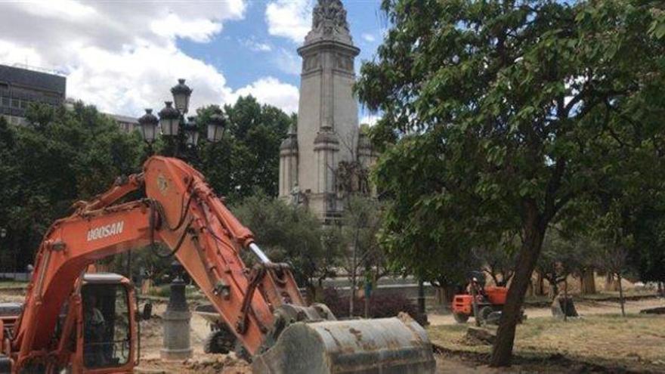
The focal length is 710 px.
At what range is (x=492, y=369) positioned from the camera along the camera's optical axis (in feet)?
43.5

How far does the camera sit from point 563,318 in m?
28.2

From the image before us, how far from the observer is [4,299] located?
97.8 feet

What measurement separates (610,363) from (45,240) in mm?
10840

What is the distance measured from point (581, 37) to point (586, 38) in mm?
58

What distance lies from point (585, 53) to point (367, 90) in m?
5.28

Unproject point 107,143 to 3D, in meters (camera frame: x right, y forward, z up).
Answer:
(-17.44, 55.38, 3.40)

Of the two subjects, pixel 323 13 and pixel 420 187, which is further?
pixel 323 13

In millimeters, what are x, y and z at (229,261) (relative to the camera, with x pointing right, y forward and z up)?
(-935, 6473, -678)

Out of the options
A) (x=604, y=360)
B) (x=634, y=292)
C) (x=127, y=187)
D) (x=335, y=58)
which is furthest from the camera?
(x=634, y=292)

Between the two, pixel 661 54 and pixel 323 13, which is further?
pixel 323 13

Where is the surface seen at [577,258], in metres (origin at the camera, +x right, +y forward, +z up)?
(12.79, 37.22, -3.70)

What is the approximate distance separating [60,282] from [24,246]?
51.4 meters

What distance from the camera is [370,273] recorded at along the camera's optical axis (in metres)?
16.4

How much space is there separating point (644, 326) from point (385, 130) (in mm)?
15691

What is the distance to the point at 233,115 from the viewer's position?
65125 millimetres

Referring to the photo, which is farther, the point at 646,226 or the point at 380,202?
the point at 380,202

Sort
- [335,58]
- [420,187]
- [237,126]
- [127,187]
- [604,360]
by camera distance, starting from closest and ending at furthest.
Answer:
1. [127,187]
2. [420,187]
3. [604,360]
4. [335,58]
5. [237,126]

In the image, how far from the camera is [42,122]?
58.2m

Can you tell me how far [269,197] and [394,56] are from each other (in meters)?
21.9

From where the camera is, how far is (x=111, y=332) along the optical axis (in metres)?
10.0

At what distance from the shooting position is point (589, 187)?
12.0 meters

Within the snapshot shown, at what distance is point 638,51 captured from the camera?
868 cm
